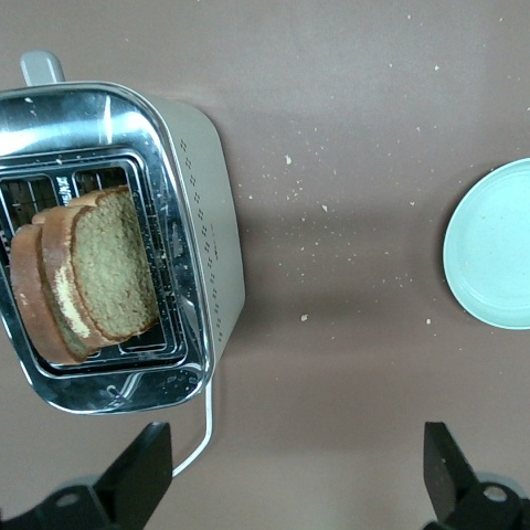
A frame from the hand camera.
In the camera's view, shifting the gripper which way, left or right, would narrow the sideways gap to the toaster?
left
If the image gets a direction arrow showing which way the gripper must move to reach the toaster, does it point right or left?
left
